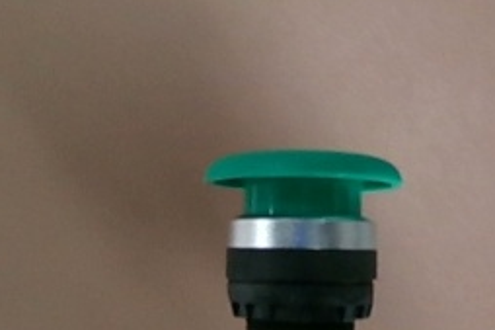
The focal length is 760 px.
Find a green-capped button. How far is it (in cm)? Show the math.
Location: (287, 182)
Opposite edges: (215, 184), (400, 184)
Size in pixels = 400 − 215 = 185 px
Actual size ≈ 3.5 cm
Distance from the camera = focal length × actual size / size in pixels = 760 × 3.5 / 185 = 14.4 cm
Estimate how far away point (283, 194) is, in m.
0.136
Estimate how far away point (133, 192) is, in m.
0.353
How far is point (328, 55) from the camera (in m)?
0.351
